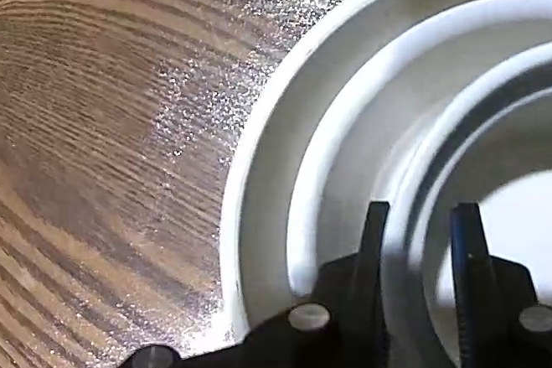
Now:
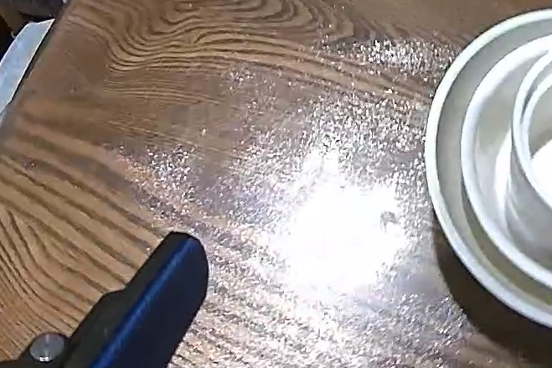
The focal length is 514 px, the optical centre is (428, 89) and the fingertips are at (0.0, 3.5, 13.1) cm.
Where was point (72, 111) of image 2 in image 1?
out of view
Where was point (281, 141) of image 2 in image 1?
[113, 120]
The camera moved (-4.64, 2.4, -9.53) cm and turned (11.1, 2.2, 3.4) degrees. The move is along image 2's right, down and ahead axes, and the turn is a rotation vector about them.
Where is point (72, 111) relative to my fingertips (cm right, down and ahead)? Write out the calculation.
Match in image 1: out of view, so can't triangulate
Depth ≈ 24.5 cm
Right of the camera ≈ -20.5 cm
Down from the camera ≈ 1.2 cm
From the fingertips = (right, down, depth) - fingertips = (-20.5, 1.2, 24.5) - (0.0, 3.5, 13.1) = (-20.5, -2.3, 11.4) cm
Between the fingers? no
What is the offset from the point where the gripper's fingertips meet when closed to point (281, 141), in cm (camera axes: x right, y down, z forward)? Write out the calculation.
Match in image 1: (113, 120)
Lens distortion: too large to triangulate
Depth ≈ 24.9 cm
Right of the camera ≈ -7.3 cm
Down from the camera ≈ 2.6 cm
From the fingertips = (right, down, depth) - fingertips = (-7.3, 2.6, 24.9) - (0.0, 3.5, 13.1) = (-7.3, -0.9, 11.8) cm
Between the fingers? no
